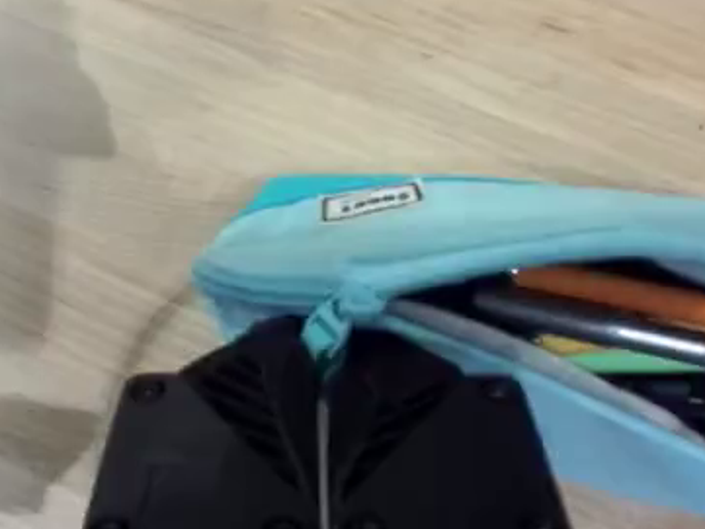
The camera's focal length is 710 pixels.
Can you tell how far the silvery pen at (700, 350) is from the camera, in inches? About 9.0 inches.
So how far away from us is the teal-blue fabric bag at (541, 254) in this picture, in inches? About 7.7 inches.
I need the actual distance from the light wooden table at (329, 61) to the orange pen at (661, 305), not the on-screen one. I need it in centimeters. About 14.9 centimeters.
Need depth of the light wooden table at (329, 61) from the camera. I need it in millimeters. About 279 millimeters.
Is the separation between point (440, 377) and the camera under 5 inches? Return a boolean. False
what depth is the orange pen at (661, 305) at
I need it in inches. About 9.0 inches.
